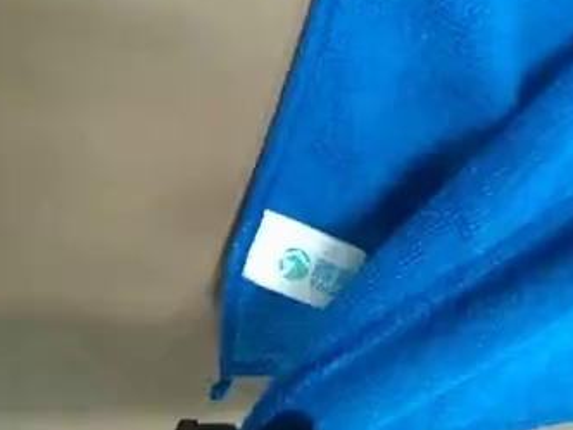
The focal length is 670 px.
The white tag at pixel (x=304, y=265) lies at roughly 20.1 cm from the camera.
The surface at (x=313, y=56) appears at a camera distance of 17.7 cm.
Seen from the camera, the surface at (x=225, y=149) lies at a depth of 18.2 cm.
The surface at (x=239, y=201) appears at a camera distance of 19.0 cm.
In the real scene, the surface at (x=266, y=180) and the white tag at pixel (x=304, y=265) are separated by 3.0 cm, point to point.
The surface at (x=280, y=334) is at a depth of 20.8 cm.
